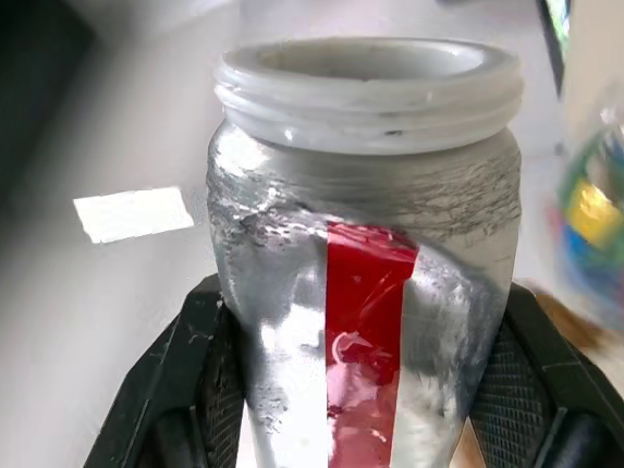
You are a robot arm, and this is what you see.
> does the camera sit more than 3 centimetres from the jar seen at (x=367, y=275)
yep
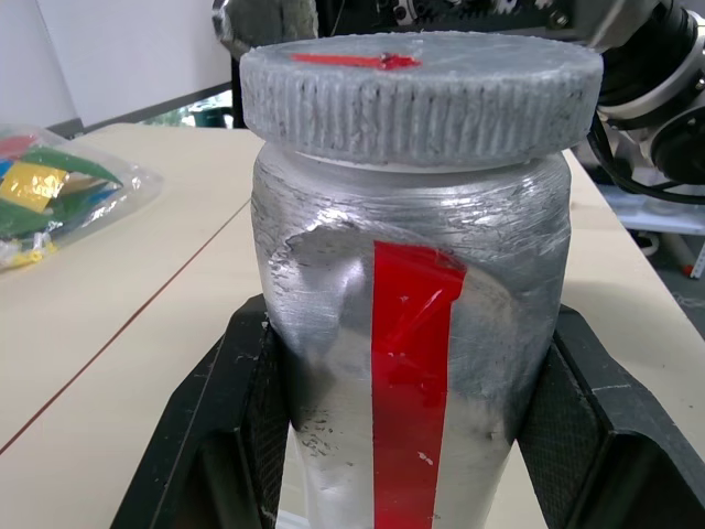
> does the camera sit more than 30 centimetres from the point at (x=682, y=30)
nope
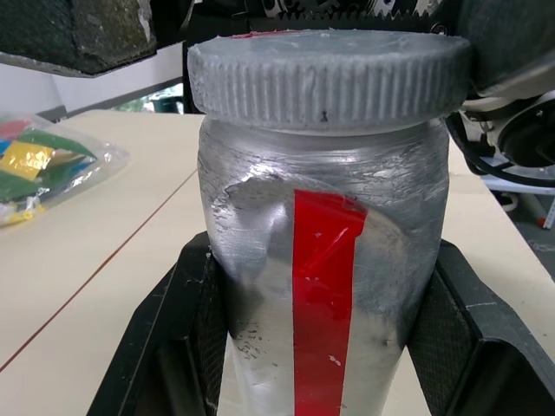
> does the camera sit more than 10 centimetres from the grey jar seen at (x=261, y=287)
nope
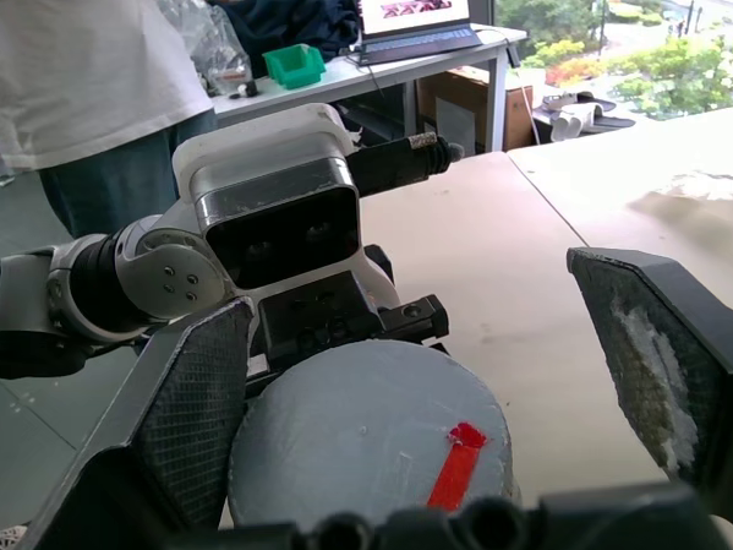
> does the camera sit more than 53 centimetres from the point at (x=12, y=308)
nope
